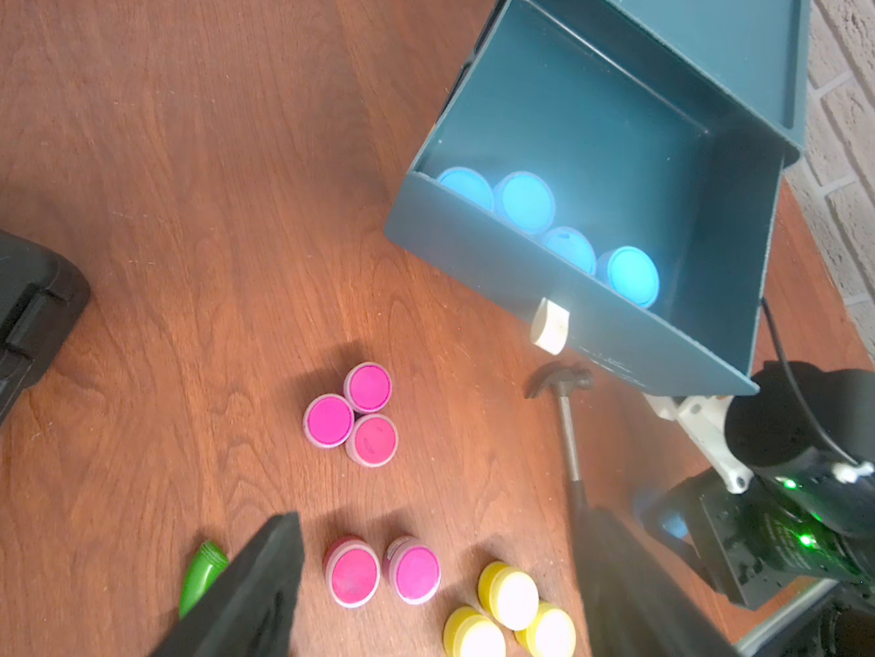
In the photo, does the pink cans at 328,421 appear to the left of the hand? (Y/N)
Y
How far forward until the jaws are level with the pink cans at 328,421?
16.5 centimetres
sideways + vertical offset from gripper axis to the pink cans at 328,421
left: 7.8 centimetres / down: 13.4 centimetres
